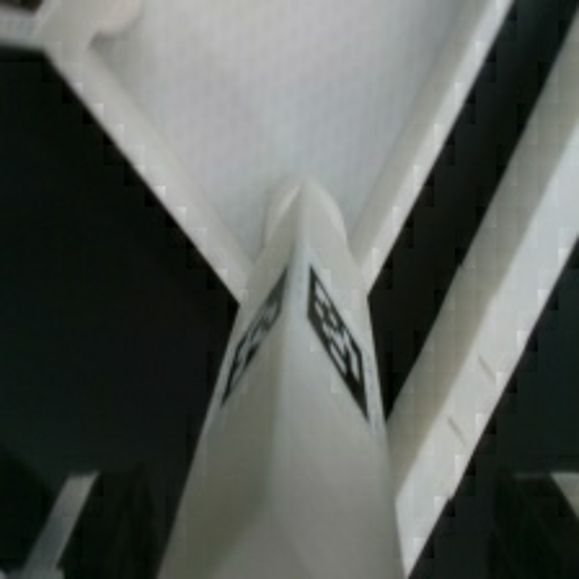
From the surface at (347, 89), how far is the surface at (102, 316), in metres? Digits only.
0.124
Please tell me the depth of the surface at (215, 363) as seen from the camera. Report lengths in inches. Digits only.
7.6
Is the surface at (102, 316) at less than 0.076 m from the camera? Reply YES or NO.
NO
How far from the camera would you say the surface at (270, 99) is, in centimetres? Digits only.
17.8
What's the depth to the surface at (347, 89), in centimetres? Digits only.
18.1
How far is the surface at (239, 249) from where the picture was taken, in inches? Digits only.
6.9
